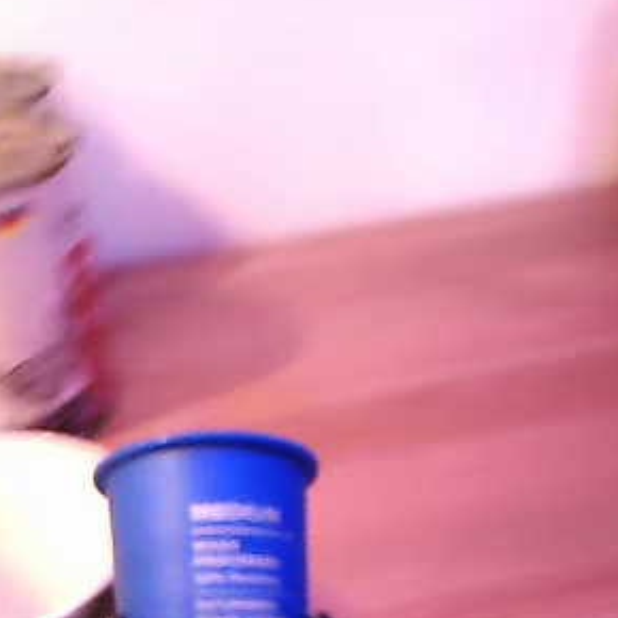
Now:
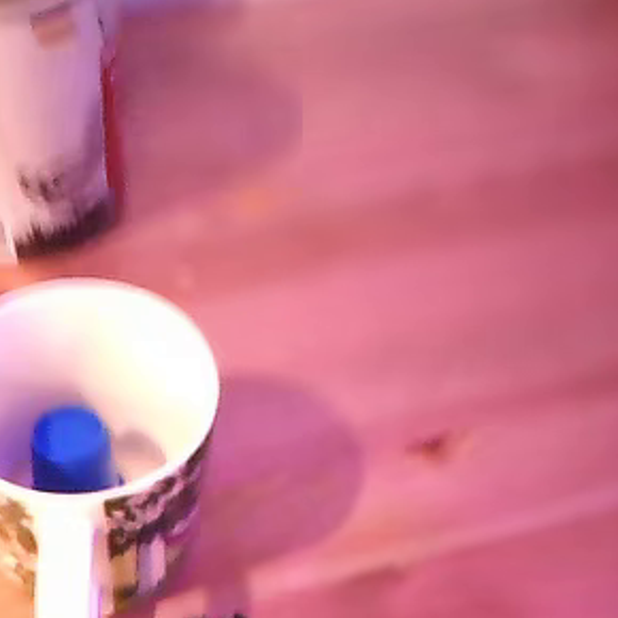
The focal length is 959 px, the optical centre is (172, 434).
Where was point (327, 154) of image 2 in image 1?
[332, 363]
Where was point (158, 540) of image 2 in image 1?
out of view
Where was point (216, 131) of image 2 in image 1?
[218, 350]
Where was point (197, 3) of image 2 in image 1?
[203, 253]
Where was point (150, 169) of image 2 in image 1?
[146, 384]
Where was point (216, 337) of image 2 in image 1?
hidden
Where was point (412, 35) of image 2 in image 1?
[422, 265]
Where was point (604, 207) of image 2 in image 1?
out of view
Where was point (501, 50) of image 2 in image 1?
[516, 271]
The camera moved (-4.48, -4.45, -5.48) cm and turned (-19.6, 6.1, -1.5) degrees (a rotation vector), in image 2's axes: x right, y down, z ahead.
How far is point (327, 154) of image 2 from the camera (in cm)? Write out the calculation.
In image 1: (332, 363)
Lens distortion: small
With the camera's turn undone = (332, 363) rotated by (19.6, -6.1, 1.5) degrees = (243, 17)
Disparity in y = 17 - 154 = -137 px
Pixels from centre = 17 - 434 = -417 px
Depth = (focal length * move down - pixels from centre * move ahead) / disparity = (959 * (-4.45) - (-417) * (-5.48)) / (-137) = (-4267.55 - 2285.16) / (-137) = -6552.71 / (-137) = 47.8 cm
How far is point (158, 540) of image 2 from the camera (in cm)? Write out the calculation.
In image 1: out of view, so can't triangulate
Estimated depth ≈ 29.1 cm
